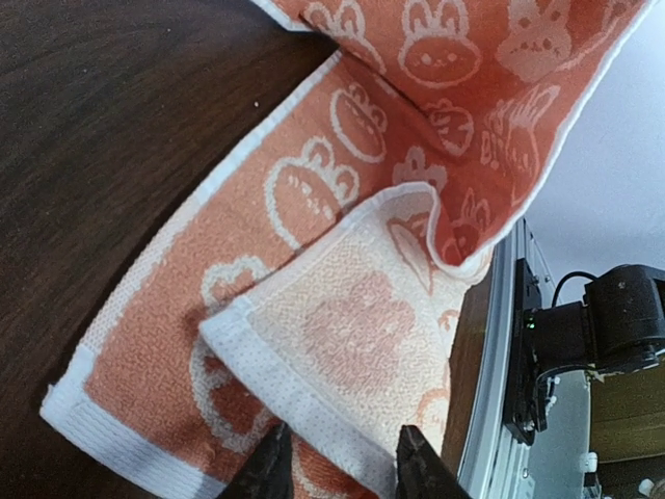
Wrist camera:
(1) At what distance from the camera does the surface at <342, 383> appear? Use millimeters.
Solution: 117mm
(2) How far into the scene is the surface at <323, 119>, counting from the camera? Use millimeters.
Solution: 172mm
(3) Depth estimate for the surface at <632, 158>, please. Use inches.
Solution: 12.6in
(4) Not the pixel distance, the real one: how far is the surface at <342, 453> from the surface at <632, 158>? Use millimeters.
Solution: 463mm
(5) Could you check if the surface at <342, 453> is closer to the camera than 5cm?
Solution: no
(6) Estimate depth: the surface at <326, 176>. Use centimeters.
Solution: 16.2cm
